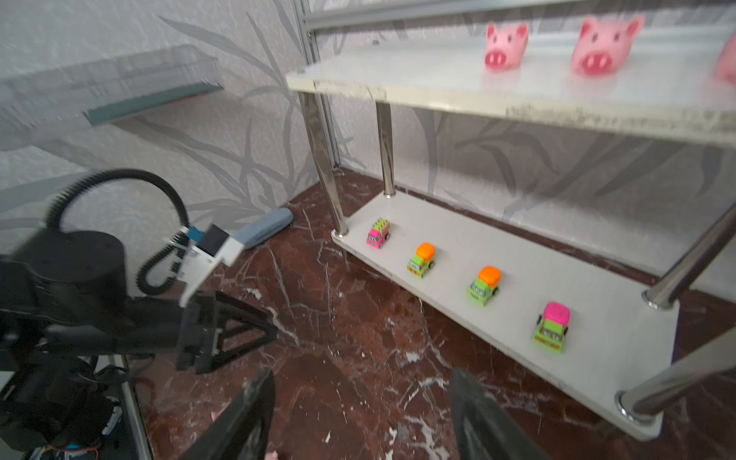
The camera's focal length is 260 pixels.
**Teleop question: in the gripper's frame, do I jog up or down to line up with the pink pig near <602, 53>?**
up

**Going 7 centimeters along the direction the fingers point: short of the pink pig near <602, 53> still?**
yes

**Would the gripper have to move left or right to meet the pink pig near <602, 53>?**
right

